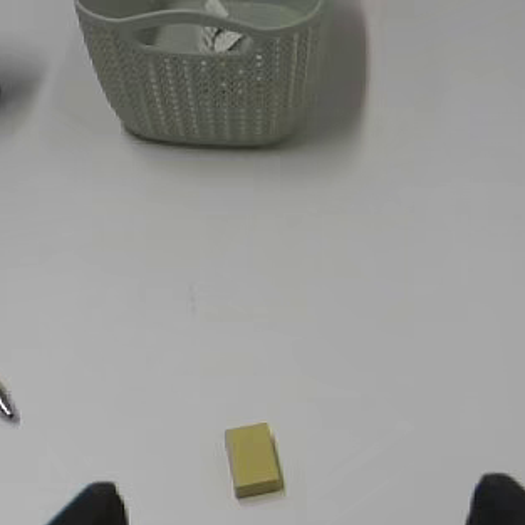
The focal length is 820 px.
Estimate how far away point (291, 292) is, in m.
0.46
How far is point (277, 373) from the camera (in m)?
0.42
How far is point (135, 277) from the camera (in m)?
0.46
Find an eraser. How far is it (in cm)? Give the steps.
Pixel: (255, 458)
Edges: (246, 425), (261, 496)
Span in pixels = √((261 - 246)² + (496 - 425)²) = 73 px
Physical span ≈ 3.4 cm
Distance = focal length · physical span / span in pixels = 820 · 3.4 / 73 = 38.2 cm
